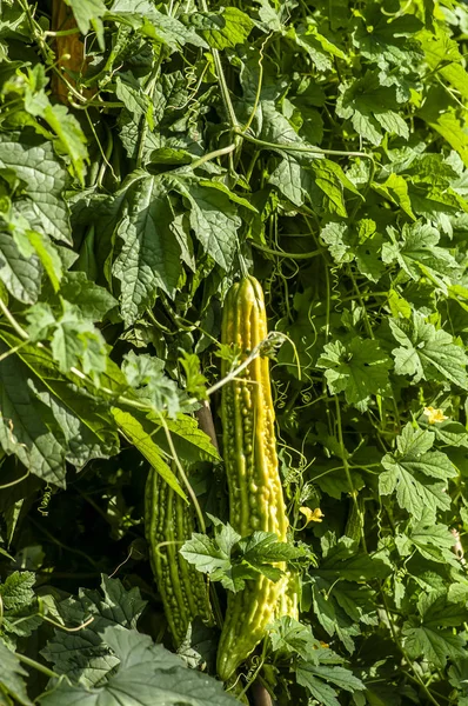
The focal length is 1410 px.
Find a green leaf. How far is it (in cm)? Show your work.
Position in the image: (145, 246)
Endpoints: (132, 322), (147, 175)
Size in the image = sqrt((147 - 132)^2 + (322 - 175)^2) = 148 px
Actual size: about 10.6 cm
Distance from the camera = focal length * actual size / size in the image = 1410 * 10.6 / 148 = 101.0 cm
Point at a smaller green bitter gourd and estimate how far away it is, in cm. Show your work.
Position in the image: (171, 560)
Endpoints: (152, 468), (182, 640)
Size in the image = sqrt((182 - 152)^2 + (640 - 468)^2) = 175 px
Actual size: about 13.3 cm
Distance from the camera = focal length * actual size / size in the image = 1410 * 13.3 / 175 = 107.2 cm
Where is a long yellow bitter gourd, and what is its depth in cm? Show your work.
Position in the image: (249, 474)
Endpoints: (235, 668), (249, 277)
Size in the image = sqrt((249 - 235)^2 + (668 - 277)^2) = 391 px
Actual size: about 29.8 cm
Distance from the camera = focal length * actual size / size in the image = 1410 * 29.8 / 391 = 107.5 cm
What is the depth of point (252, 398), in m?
1.07
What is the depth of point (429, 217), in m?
1.20
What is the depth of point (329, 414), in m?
1.21
